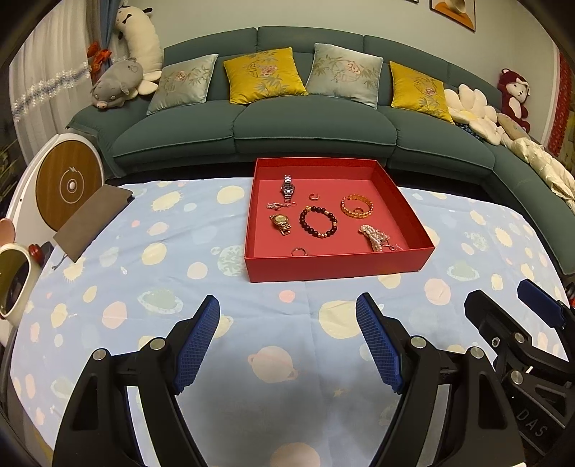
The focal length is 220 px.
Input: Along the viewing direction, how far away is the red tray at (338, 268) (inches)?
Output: The camera is 10.2 inches from the red tray at (338, 268).
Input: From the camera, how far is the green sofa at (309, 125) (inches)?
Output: It's 31.8 inches away.
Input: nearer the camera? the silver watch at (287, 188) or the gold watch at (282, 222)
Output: The gold watch is in front.
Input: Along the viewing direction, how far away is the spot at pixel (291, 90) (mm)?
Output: Around 990 millimeters.
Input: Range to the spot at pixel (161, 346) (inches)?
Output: 2.7 inches from the camera.
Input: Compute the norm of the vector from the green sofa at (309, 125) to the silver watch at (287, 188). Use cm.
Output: It's about 56.5 centimeters.
